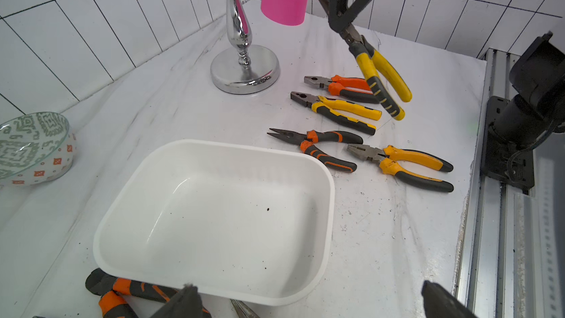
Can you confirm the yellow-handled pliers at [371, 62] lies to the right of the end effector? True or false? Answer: True.
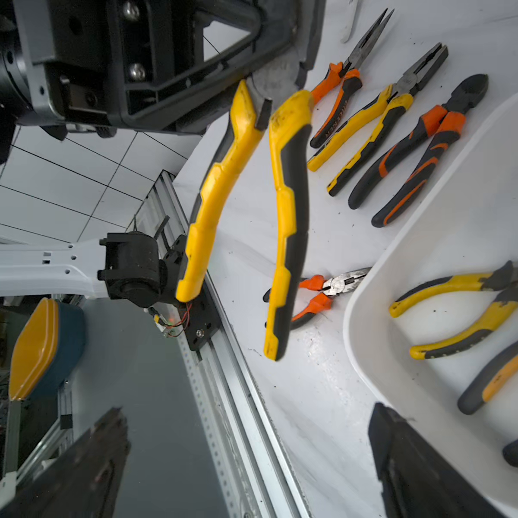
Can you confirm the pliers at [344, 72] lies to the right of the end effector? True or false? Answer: True.
